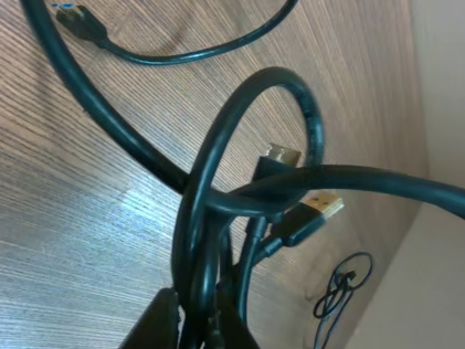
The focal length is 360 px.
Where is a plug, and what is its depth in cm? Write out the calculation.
Pixel: (78, 20)
Opposite edges: (73, 34), (92, 14)
Span in the image = √((92 − 73)² + (34 − 14)²) = 28 px
Real span ≈ 1.4 cm
Depth = focal length × real span ÷ span in the image = 360 × 1.4 ÷ 28 = 18.0 cm
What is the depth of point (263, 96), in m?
0.311
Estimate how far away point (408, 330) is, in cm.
81.7
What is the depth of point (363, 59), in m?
0.415
